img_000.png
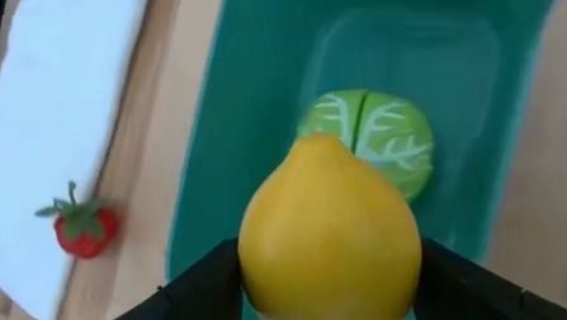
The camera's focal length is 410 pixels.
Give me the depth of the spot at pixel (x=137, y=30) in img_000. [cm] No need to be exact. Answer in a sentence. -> In camera coordinates, the spot at pixel (x=137, y=30) in img_000 has a depth of 25 centimetres.
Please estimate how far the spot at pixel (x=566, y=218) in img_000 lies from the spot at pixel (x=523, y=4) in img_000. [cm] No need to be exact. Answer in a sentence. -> The estimated distance from the spot at pixel (x=523, y=4) in img_000 to the spot at pixel (x=566, y=218) in img_000 is 8 centimetres.
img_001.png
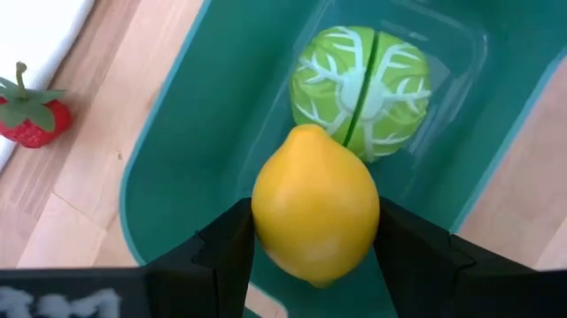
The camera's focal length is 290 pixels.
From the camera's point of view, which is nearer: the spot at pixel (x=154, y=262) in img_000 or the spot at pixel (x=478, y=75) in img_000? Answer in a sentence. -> Weighing the spot at pixel (x=154, y=262) in img_000 against the spot at pixel (x=478, y=75) in img_000 for camera distance, the nearer is the spot at pixel (x=478, y=75) in img_000.
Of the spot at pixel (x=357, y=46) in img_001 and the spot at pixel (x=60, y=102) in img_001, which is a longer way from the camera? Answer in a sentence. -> Looking at the spot at pixel (x=357, y=46) in img_001 and the spot at pixel (x=60, y=102) in img_001, the one further back is the spot at pixel (x=60, y=102) in img_001.
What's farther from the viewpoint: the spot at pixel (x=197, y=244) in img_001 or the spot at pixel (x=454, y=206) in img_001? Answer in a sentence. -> Of the spot at pixel (x=197, y=244) in img_001 and the spot at pixel (x=454, y=206) in img_001, the more distant from the viewpoint is the spot at pixel (x=454, y=206) in img_001.
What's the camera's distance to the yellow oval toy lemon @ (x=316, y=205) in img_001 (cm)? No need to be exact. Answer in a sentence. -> From where the picture was taken, the yellow oval toy lemon @ (x=316, y=205) in img_001 is about 8 centimetres away.
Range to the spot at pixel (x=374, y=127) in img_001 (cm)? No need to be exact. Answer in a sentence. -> The image puts the spot at pixel (x=374, y=127) in img_001 at a depth of 10 centimetres.
